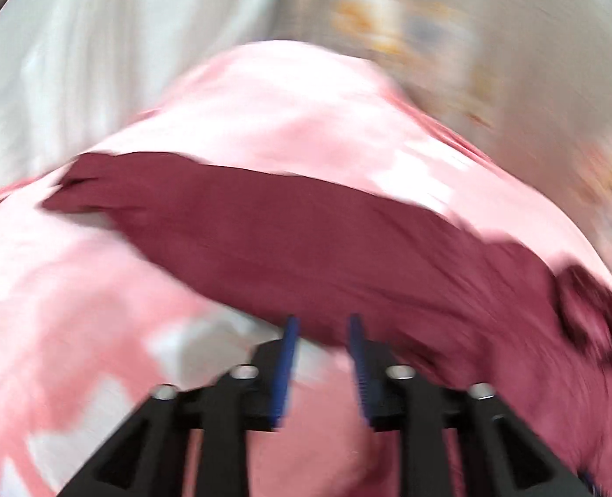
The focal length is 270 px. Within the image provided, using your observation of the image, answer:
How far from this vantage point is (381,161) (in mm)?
359

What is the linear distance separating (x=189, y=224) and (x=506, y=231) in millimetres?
401

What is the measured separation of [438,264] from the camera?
0.218 m

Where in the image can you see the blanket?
[82, 316]

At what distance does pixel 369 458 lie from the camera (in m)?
0.129

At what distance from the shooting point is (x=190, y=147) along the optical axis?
0.993 feet

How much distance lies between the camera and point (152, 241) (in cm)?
19.5

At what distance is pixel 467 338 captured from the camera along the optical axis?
174 millimetres

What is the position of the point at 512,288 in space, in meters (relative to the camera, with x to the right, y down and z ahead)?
(0.220, 0.043, 0.225)

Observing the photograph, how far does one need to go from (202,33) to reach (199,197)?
350 mm

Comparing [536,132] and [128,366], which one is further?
[536,132]

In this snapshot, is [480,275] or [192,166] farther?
[192,166]

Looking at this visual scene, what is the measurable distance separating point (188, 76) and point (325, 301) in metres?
0.457

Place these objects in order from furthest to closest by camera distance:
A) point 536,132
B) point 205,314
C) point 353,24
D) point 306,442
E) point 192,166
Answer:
point 353,24, point 536,132, point 192,166, point 205,314, point 306,442

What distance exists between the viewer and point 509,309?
207 mm

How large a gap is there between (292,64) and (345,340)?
17.06 inches

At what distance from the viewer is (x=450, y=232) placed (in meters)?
0.236

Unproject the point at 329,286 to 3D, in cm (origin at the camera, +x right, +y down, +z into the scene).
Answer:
(1.6, 2.6, 18.6)
